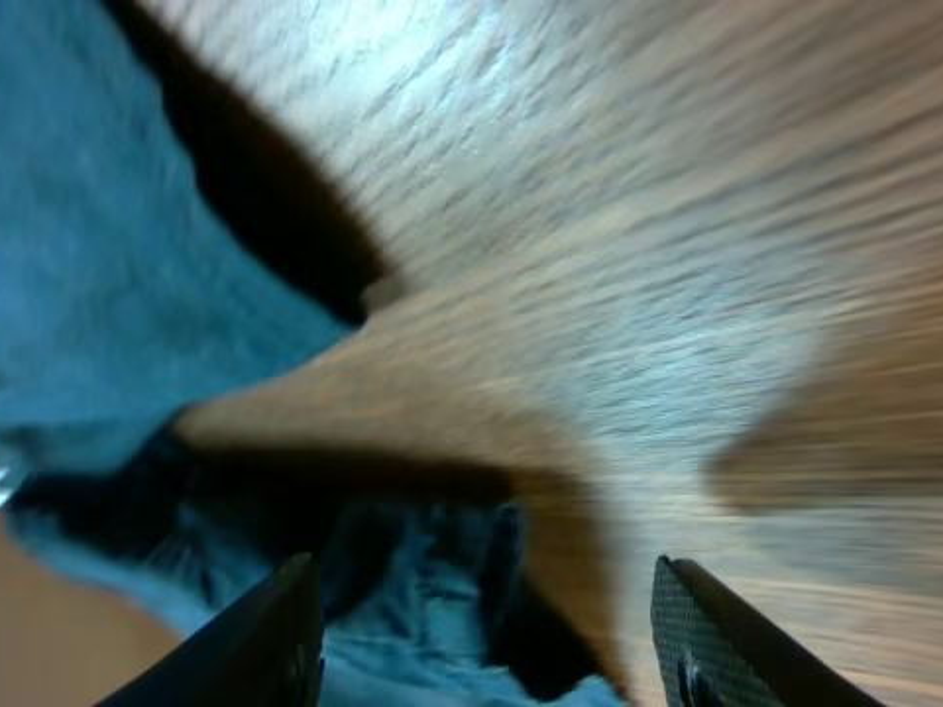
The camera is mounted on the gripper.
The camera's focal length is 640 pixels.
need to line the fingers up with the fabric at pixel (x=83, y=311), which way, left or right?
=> Hmm, left.
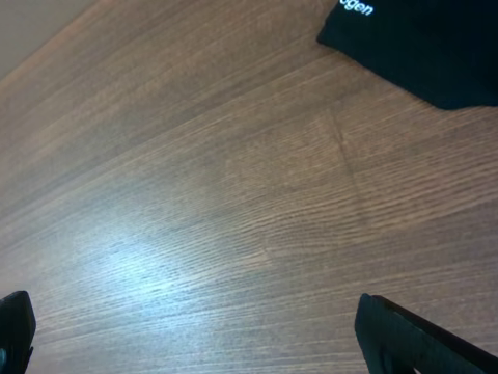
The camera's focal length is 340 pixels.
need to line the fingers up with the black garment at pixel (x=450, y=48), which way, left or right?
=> Hmm, right.
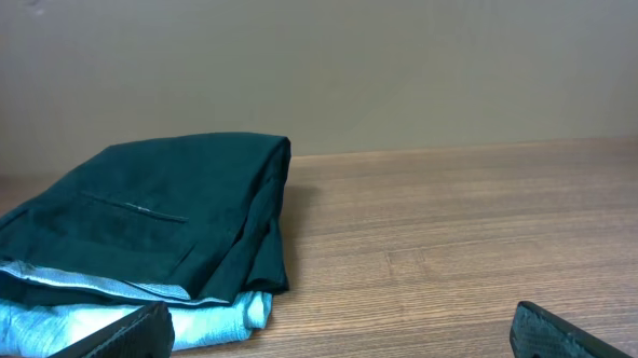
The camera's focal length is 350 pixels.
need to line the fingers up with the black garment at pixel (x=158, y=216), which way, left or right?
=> Hmm, left.
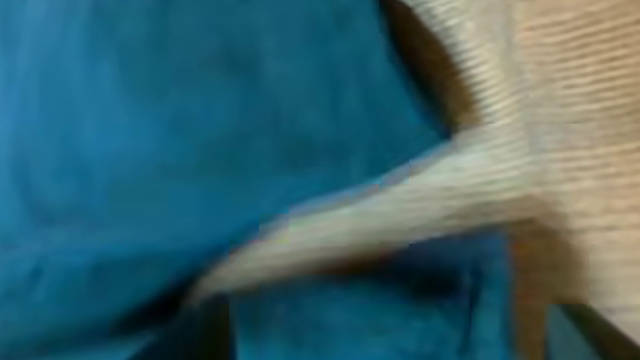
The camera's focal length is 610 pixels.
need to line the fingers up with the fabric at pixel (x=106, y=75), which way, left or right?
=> Hmm, left.
